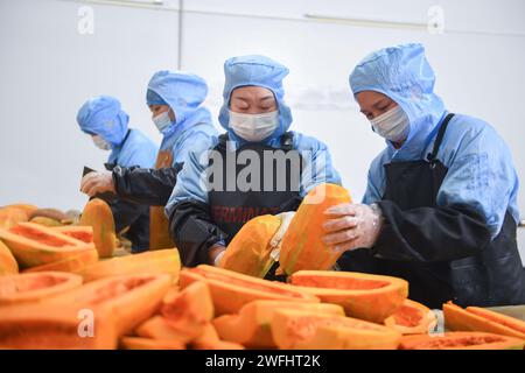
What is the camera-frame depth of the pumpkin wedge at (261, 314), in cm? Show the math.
Edge pixels: (220, 315), (344, 315)
Actual size parallel to the image plane ≈ 13.2 cm
Apparent size = 344 − 220 = 124 px
Focal length ≈ 550 px
Distance = focal length × actual size / apparent size = 550 × 13.2 / 124 = 58.5 cm
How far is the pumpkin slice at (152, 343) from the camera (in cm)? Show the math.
Edge pixels: (119, 343), (183, 343)
Actual size parallel to the image plane ≈ 6.4 cm
Apparent size = 183 − 119 = 64 px
Distance = focal length × actual size / apparent size = 550 × 6.4 / 64 = 55.0 cm
